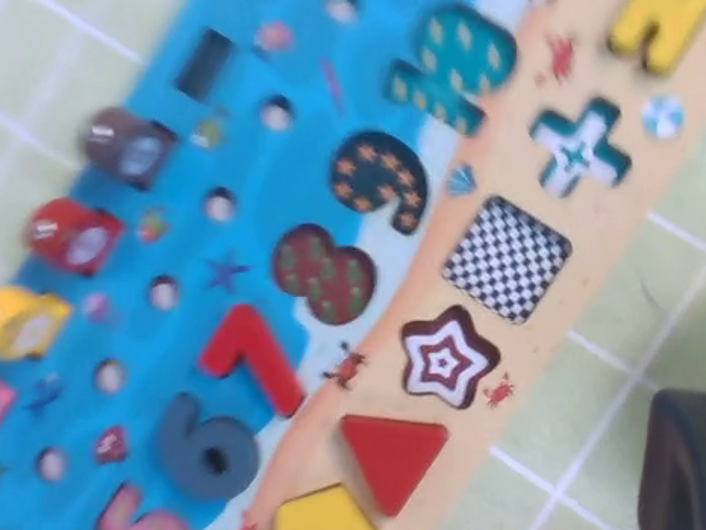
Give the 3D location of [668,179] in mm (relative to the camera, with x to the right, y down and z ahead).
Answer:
(103, -28, 300)

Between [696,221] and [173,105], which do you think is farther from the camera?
[173,105]

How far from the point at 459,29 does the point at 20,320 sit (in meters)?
0.18

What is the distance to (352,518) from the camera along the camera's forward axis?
1.019 ft

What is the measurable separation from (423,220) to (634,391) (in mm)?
90

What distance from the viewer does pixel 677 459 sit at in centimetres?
10.0

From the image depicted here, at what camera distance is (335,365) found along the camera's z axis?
12.73 inches

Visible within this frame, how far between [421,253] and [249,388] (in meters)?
0.08

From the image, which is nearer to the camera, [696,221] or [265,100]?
[696,221]

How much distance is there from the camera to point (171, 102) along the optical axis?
1.148ft

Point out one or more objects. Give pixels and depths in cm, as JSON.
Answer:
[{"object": "board", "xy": [611, 218], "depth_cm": 30.3}]

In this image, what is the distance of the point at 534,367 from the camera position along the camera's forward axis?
0.31 metres

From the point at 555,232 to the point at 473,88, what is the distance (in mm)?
58

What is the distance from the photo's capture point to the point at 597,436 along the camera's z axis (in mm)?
298

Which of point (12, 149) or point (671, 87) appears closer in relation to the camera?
point (671, 87)

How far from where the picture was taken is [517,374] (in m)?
0.31

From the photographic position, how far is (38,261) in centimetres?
35.6

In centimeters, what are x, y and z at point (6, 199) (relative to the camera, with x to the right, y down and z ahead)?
(-13.4, -2.6, 36.6)
